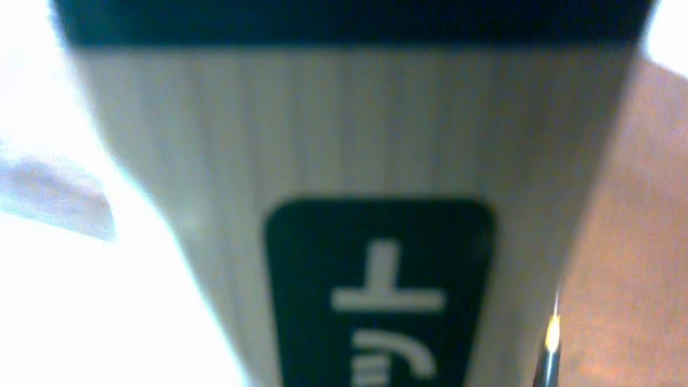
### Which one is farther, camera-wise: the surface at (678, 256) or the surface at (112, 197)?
surface at (678, 256)

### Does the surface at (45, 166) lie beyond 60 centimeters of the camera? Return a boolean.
false

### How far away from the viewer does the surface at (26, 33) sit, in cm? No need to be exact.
31

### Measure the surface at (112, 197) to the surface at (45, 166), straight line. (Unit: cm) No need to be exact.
6

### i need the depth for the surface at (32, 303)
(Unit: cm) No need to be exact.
31

